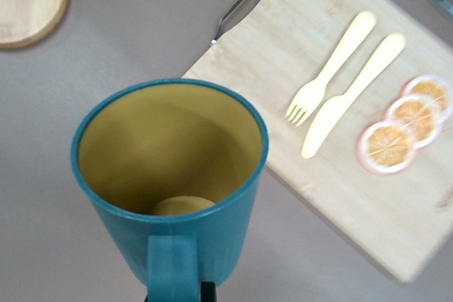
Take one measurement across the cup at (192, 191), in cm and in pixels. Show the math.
Physical span ≈ 10.6 cm
Endpoints: (134, 86), (234, 267)
Apparent span = sqrt((234 - 134)^2 + (267 - 86)^2) = 207 px
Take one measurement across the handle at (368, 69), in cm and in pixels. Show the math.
Physical span ≈ 9.7 cm
Endpoints: (344, 95), (402, 35)
Apparent span = sqrt((402 - 344)^2 + (95 - 35)^2) = 83 px
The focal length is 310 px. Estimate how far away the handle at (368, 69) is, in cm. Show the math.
Depth = focal length * physical span / apparent span = 310 * 9.7 / 83 = 36.2 cm
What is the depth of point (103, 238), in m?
0.342
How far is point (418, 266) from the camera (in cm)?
33.1
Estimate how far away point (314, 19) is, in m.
0.353
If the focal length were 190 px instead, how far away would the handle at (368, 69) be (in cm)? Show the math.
Depth = focal length * physical span / apparent span = 190 * 9.7 / 83 = 22.2 cm
